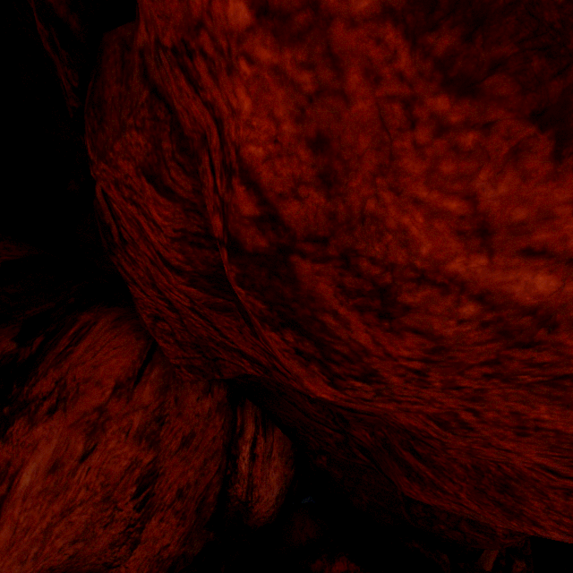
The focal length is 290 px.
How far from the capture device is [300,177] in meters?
1.18

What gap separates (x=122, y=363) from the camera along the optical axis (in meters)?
5.04

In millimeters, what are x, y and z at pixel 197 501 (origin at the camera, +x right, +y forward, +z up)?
(-1753, 5637, -4236)

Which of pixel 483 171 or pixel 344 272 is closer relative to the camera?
pixel 483 171

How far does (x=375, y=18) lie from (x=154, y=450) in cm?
631

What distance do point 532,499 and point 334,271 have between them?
12.1ft

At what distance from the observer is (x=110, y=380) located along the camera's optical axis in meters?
4.92

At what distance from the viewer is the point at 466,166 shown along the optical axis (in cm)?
88

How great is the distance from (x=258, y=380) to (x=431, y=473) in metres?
2.89

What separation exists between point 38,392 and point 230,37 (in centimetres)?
584

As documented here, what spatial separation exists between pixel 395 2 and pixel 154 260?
2.97m

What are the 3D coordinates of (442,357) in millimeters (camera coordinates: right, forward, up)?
(713, 1307, -325)

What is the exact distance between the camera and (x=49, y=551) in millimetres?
4375

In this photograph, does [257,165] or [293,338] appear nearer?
[257,165]

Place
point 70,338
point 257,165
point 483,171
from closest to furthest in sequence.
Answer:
point 483,171
point 257,165
point 70,338

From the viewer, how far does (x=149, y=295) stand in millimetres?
3762

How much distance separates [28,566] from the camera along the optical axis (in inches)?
167

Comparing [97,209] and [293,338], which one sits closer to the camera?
[293,338]

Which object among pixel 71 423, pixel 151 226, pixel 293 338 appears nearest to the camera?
pixel 293 338

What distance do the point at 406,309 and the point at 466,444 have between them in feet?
5.32

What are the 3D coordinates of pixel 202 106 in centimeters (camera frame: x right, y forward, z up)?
(-43, 146, 91)

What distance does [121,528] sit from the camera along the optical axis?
486 centimetres

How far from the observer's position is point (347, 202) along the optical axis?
112cm
